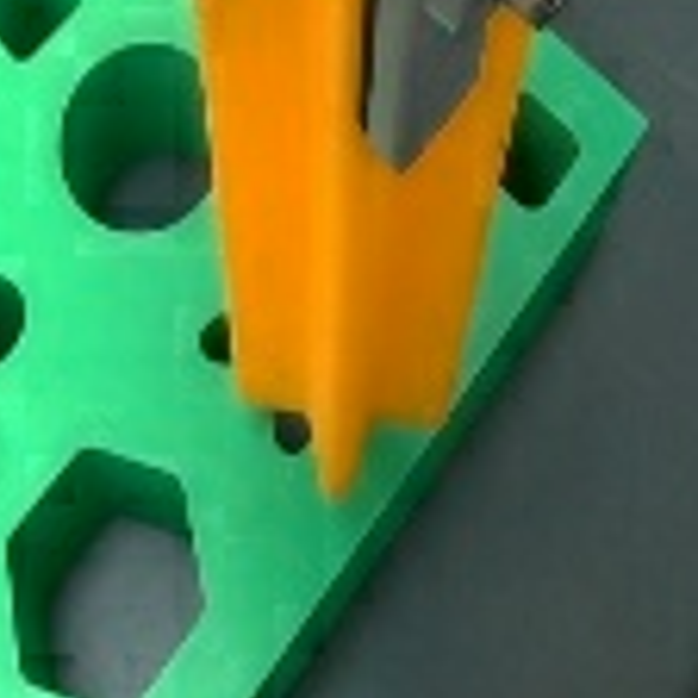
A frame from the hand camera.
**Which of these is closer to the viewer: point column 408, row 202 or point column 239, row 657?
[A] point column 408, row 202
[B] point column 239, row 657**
[A] point column 408, row 202

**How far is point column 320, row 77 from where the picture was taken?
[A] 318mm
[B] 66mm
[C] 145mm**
[C] 145mm

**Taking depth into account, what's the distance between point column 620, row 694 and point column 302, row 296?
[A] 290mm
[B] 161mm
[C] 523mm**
[B] 161mm

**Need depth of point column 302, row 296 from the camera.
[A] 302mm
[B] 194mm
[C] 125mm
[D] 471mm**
[B] 194mm

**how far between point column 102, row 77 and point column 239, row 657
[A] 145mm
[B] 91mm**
[A] 145mm

